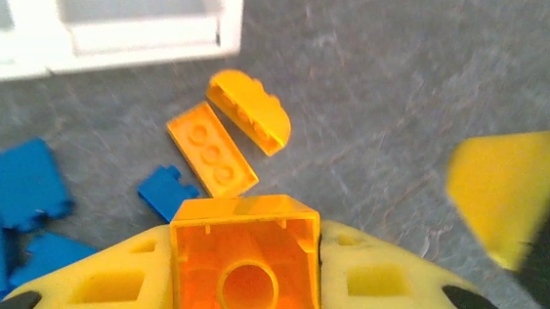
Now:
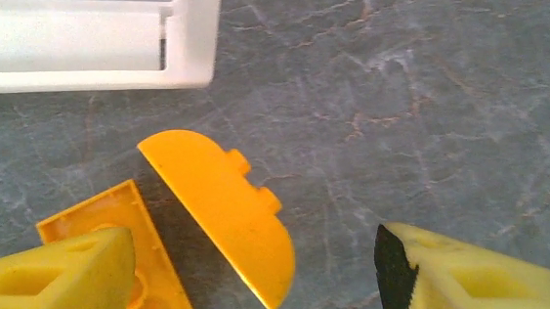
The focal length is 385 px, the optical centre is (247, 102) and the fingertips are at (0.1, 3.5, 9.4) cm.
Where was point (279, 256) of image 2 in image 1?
[283, 122]
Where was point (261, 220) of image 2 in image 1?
[273, 107]
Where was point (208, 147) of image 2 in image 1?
[245, 77]
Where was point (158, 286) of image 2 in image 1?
[227, 151]
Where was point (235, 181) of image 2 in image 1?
[259, 91]
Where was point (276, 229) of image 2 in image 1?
[280, 111]
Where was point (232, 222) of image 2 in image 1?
[261, 109]
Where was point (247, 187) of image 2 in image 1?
[264, 93]
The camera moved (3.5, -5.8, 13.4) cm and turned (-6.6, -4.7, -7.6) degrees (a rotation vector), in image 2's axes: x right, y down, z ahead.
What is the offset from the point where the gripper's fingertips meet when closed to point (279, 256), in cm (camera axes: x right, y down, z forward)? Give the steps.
In image 1: (283, 122)
Lens distortion: small
Without the rotation = (283, 122) rotated by (6.6, 4.7, 7.6) degrees = (315, 84)
Disparity in y = 84 - 256 = -172 px
Pixels from centre = 84 - 102 = -18 px
Depth = (focal length * move down - pixels from centre * move ahead) / disparity = (385 * (-5.8) - (-18) * 13.4) / (-172) = (-2233 - (-241.2)) / (-172) = -1991.8 / (-172) = 11.6 cm
Right of the camera = (x - centre x) * depth / focal length = (279 - 247) * 11.6 / 385 = 1.0 cm
Down from the camera = (y - centre y) * depth / focal length = (256 - 102) * 11.6 / 385 = 4.6 cm
Offset = (right, down, depth) - fingertips = (1.0, 4.6, 11.6) - (0.1, 3.5, 9.4) = (0.9, 1.1, 2.2) cm
Would the fingertips close on that exact spot? no
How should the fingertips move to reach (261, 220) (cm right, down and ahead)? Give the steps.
In image 1: (273, 107)
Lens distortion: small
Without the rotation = (273, 107) rotated by (6.6, 4.7, 7.6) degrees = (307, 68)
Disparity in y = 68 - 220 = -152 px
Pixels from centre = 68 - 102 = -34 px
Depth = (focal length * move down - pixels from centre * move ahead) / disparity = (385 * (-5.8) - (-34) * 13.4) / (-152) = (-2233 - (-455.6)) / (-152) = -1777.4 / (-152) = 11.7 cm
Right of the camera = (x - centre x) * depth / focal length = (261 - 247) * 11.7 / 385 = 0.4 cm
Down from the camera = (y - centre y) * depth / focal length = (220 - 102) * 11.7 / 385 = 3.6 cm
Offset = (right, down, depth) - fingertips = (0.4, 3.6, 11.7) - (0.1, 3.5, 9.4) = (0.3, 0.1, 2.3) cm
Would the fingertips close on that exact spot? no
